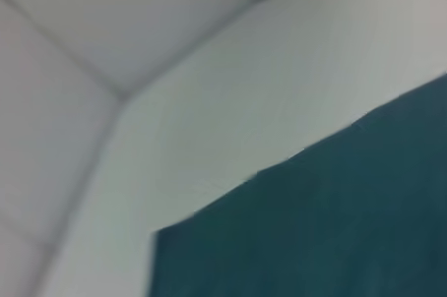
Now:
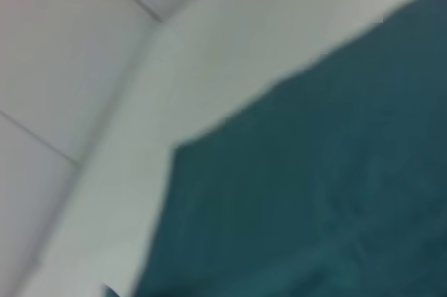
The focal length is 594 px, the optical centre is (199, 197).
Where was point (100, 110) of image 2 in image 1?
[72, 189]
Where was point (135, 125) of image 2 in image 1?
[110, 208]
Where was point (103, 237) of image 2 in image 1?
out of view
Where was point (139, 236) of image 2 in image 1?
out of view
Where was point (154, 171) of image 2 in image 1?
[133, 260]
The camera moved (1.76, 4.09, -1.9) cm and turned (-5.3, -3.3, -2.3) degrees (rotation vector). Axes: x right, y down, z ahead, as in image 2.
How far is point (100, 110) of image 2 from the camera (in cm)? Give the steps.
Match in image 1: (72, 189)
Lens distortion: small
Without the rotation = (72, 189) rotated by (5.3, 3.3, 2.3) degrees = (108, 130)
Disparity in y = 130 - 110 = 20 px
Pixels from centre = 130 - 197 = -67 px
Depth = (focal length * move down - pixels from centre * move ahead) / disparity = (594 * 4.09 - (-67) * (-1.9)) / 20 = (2429.46 - 127.3) / 20 = 2302.16 / 20 = 115.1 cm
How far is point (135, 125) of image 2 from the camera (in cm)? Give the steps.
Match in image 1: (110, 208)
Lens distortion: small
Without the rotation = (110, 208) rotated by (5.3, 3.3, 2.3) degrees = (145, 150)
Disparity in y = 150 - 125 = 25 px
Pixels from centre = 150 - 197 = -47 px
Depth = (focal length * move down - pixels from centre * move ahead) / disparity = (594 * 4.09 - (-47) * (-1.9)) / 25 = (2429.46 - 89.3) / 25 = 2340.16 / 25 = 93.6 cm
